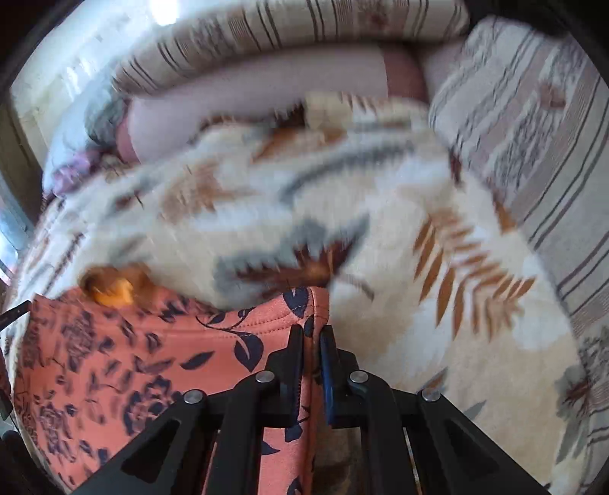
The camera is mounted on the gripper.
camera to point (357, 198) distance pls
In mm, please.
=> approximately 236 mm
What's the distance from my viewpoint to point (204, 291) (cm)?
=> approximately 20.4 cm
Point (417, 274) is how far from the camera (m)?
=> approximately 0.181 m
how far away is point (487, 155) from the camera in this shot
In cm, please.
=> approximately 22.3 cm
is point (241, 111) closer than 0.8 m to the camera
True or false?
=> true
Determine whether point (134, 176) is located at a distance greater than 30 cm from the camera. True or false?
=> true
